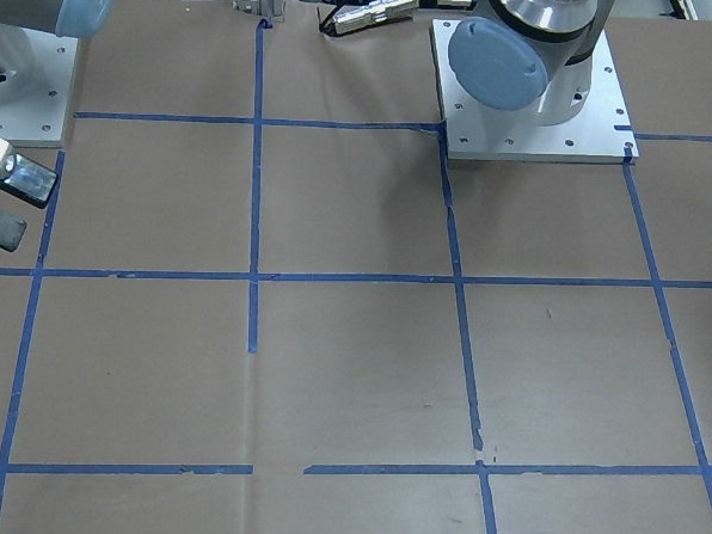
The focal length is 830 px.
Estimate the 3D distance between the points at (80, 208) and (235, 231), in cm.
19.2
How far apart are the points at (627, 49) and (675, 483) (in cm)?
66.1
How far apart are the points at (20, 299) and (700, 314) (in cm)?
78.5
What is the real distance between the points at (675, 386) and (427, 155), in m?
0.42
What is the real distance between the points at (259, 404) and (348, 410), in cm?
9.5
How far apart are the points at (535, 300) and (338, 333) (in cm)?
23.7
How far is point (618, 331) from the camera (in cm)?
95.4
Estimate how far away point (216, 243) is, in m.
0.99
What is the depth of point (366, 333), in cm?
93.5
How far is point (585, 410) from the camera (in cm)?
90.4
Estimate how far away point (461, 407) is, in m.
0.90
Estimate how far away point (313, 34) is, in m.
1.17
